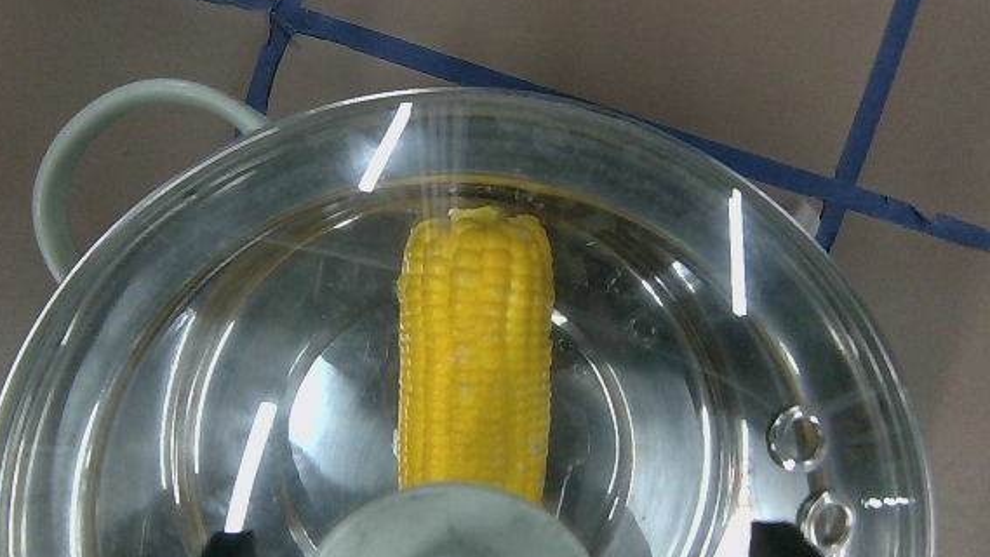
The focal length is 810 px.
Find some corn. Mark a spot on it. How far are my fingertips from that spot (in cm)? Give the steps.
Where the fingertips would meet: pixel (496, 542), depth ≈ 16.0 cm
Corn: pixel (477, 267), depth ≈ 24.2 cm
Ahead = object depth − fingertip depth = 24.2 − 16.0 = 8.2 cm
Right of the fingertips ≈ 0.0 cm
Down from the fingertips ≈ -5.3 cm
Straight-line distance = √(ahead² + right² + down²) = √(8.2² + 0.0² + (-5.3)²) = 9.8 cm
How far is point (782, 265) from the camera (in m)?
0.208
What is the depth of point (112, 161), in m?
0.336
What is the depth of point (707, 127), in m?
0.333
